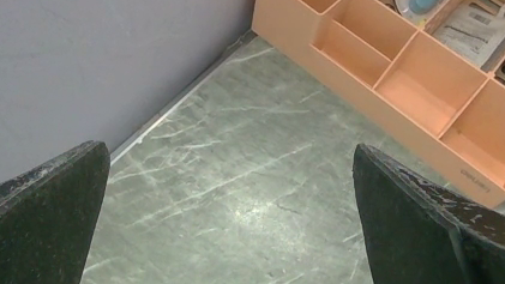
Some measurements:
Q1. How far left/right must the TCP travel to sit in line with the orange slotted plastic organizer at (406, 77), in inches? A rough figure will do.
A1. It comes to 7 inches to the right.

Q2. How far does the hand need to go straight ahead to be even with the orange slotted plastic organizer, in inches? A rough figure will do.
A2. Approximately 10 inches.

